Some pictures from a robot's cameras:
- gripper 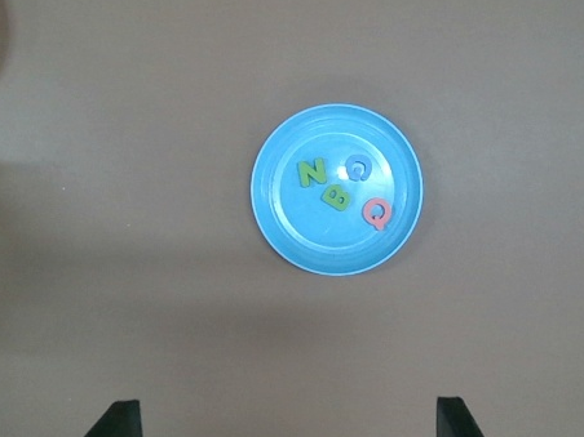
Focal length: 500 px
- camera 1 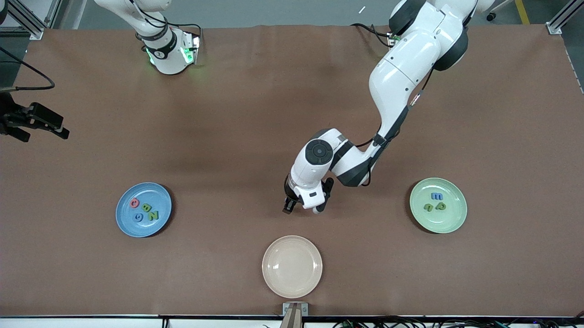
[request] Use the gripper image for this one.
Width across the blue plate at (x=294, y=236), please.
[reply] Looks like 200 millimetres.
